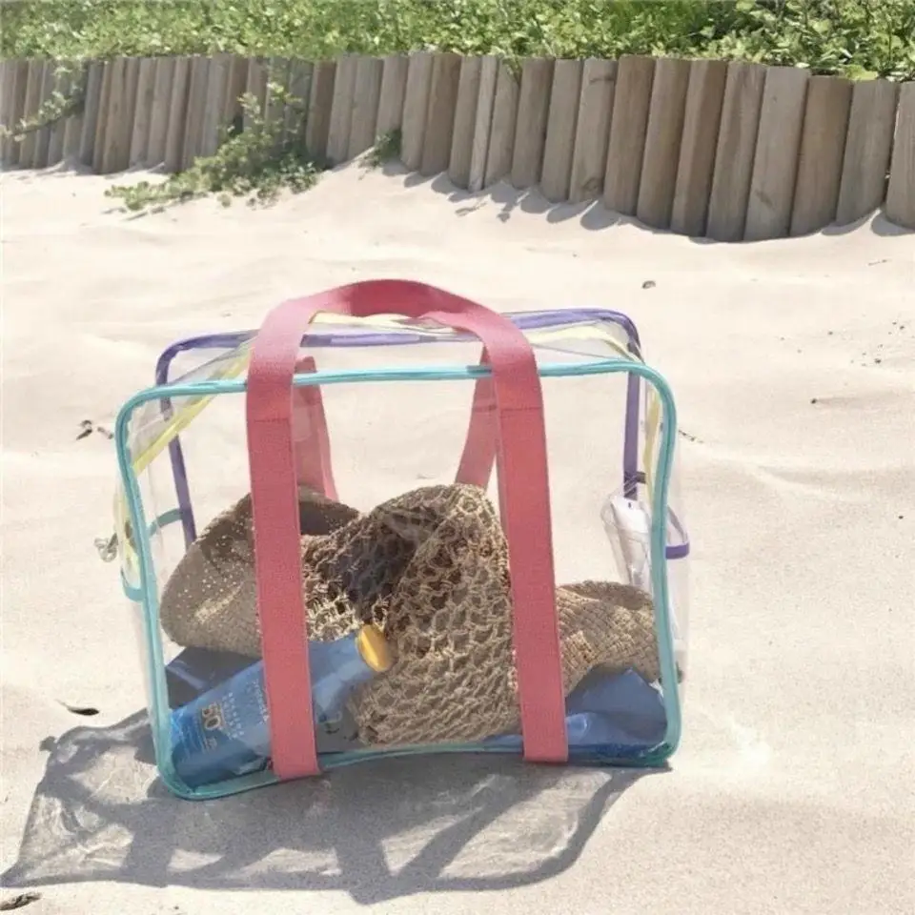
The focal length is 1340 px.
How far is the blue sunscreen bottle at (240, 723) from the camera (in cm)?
155.4
